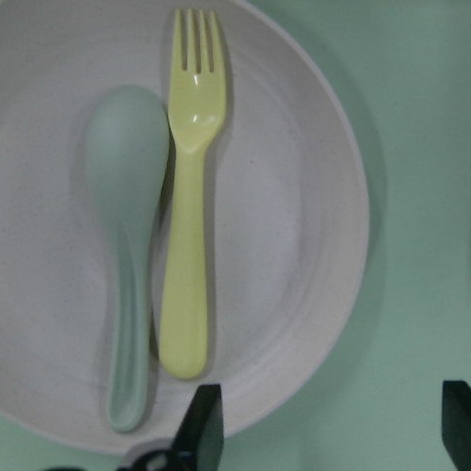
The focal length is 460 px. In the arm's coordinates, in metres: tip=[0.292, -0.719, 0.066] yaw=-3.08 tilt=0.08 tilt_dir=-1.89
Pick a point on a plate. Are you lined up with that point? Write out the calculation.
Plate: at (288, 203)
Going straight down, the gripper lands at: (320, 361)
Error right in the picture ≈ -0.013 m
Error up in the picture ≈ 0.073 m
Picture right, in the arm's axes = (cos(yaw), sin(yaw)) = (cos(-3.08), sin(-3.08)) = (-0.998, -0.062)
Picture up, in the arm's axes = (-sin(yaw), cos(yaw)) = (0.062, -0.998)
Move = error right × picture right + error up × picture up = -0.013 × (-0.998, -0.062) + 0.073 × (0.062, -0.998) = (0.017, -0.072) m
New position = tip + move = (0.292, -0.719) + (0.017, -0.072) = (0.309, -0.791) m
Length of the move = √(0.017² + (-0.072)²) = 0.074 m
Lined up (within 0.02 m)? 0.074 ≥ 0.02, so no
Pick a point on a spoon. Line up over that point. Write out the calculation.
Spoon: at (128, 139)
Going straight down, the gripper lands at: (320, 361)
Error right in the picture ≈ -0.081 m
Error up in the picture ≈ 0.100 m
Picture right, in the arm's axes = (cos(yaw), sin(yaw)) = (cos(-3.08), sin(-3.08)) = (-0.998, -0.062)
Picture up, in the arm's axes = (-sin(yaw), cos(yaw)) = (0.062, -0.998)
Move = error right × picture right + error up × picture up = -0.081 × (-0.998, -0.062) + 0.100 × (0.062, -0.998) = (0.087, -0.095) m
New position = tip + move = (0.292, -0.719) + (0.087, -0.095) = (0.379, -0.814) m
Length of the move = √(0.087² + (-0.095)²) = 0.129 m
Lined up to begin with (within 0.02 m)? 0.129 ≥ 0.02, so no
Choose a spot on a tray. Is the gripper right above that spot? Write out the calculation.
Tray: at (465, 95)
Going straight down, the gripper lands at: (320, 361)
Error right in the picture ≈ 0.070 m
Error up in the picture ≈ 0.121 m
Picture right, in the arm's axes = (cos(yaw), sin(yaw)) = (cos(-3.08), sin(-3.08)) = (-0.998, -0.062)
Picture up, in the arm's axes = (-sin(yaw), cos(yaw)) = (0.062, -0.998)
Move = error right × picture right + error up × picture up = 0.070 × (-0.998, -0.062) + 0.121 × (0.062, -0.998) = (-0.062, -0.125) m
New position = tip + move = (0.292, -0.719) + (-0.062, -0.125) = (0.230, -0.844) m
Length of the move = √((-0.062)² + (-0.125)²) = 0.140 m
Lined up (within 0.02 m)? 0.140 ≥ 0.02, so no
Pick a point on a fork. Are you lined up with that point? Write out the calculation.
Fork: at (197, 95)
Going straight down, the gripper lands at: (320, 361)
Error right in the picture ≈ -0.052 m
Error up in the picture ≈ 0.119 m
Picture right, in the arm's axes = (cos(yaw), sin(yaw)) = (cos(-3.08), sin(-3.08)) = (-0.998, -0.062)
Picture up, in the arm's axes = (-sin(yaw), cos(yaw)) = (0.062, -0.998)
Move = error right × picture right + error up × picture up = -0.052 × (-0.998, -0.062) + 0.119 × (0.062, -0.998) = (0.059, -0.116) m
New position = tip + move = (0.292, -0.719) + (0.059, -0.116) = (0.351, -0.835) m
Length of the move = √(0.059² + (-0.116)²) = 0.130 m
Lined up (within 0.02 m)? 0.130 ≥ 0.02, so no
